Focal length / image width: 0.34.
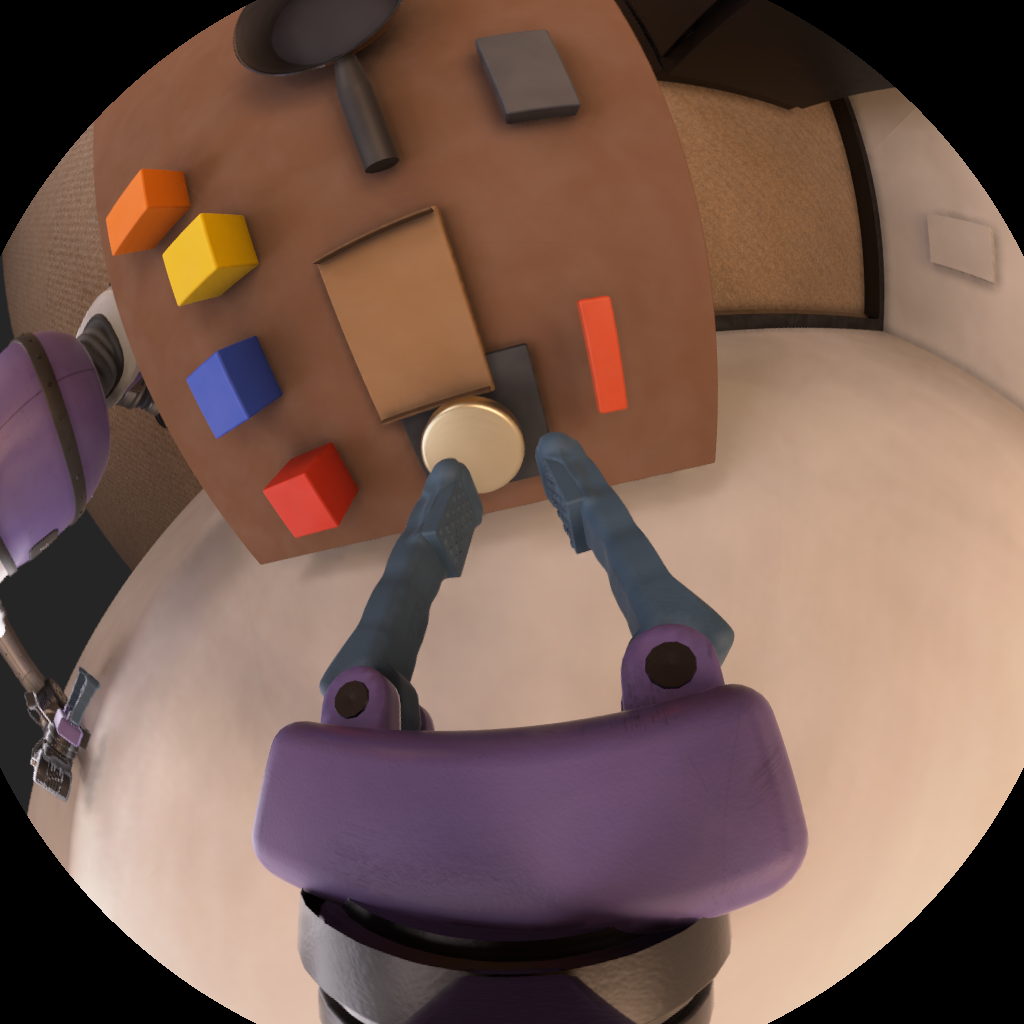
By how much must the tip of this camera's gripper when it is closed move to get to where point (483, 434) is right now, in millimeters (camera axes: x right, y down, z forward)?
(-15, -33, 68)

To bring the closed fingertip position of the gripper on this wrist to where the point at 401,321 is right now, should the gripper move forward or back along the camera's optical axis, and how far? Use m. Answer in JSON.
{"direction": "forward", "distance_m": 0.050}

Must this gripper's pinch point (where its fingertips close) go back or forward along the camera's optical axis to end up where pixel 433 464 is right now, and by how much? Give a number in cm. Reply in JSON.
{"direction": "forward", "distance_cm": 8.0}

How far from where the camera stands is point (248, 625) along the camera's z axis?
333mm

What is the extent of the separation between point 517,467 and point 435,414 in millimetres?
61

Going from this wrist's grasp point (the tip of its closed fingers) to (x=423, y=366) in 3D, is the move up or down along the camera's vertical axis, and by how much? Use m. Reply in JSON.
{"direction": "up", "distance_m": 0.081}

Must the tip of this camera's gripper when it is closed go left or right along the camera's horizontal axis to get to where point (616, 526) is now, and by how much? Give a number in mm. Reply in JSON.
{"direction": "right", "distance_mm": 29}

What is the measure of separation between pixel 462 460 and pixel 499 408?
0.041 metres

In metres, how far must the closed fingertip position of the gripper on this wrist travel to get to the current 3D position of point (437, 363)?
0.117

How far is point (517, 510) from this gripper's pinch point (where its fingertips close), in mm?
237

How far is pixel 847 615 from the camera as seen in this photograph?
0.162m

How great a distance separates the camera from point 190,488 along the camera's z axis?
1181 millimetres

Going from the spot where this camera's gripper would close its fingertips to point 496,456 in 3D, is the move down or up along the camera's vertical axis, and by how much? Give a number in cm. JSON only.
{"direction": "up", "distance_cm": 2.1}

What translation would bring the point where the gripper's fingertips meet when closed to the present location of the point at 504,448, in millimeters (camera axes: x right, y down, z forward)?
(-3, -26, 74)

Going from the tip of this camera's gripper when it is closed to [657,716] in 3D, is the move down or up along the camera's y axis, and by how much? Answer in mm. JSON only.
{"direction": "down", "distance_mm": 40}

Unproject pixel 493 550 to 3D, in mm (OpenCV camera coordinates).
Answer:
(-18, 37, 332)

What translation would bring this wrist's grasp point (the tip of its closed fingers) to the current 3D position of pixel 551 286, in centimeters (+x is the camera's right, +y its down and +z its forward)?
(2.7, -12.9, 5.0)

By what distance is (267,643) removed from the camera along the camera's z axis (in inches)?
11.87

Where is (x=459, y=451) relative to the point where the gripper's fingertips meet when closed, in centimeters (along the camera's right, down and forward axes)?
(-3.1, -2.4, 7.5)

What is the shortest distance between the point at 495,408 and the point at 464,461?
0.040 m
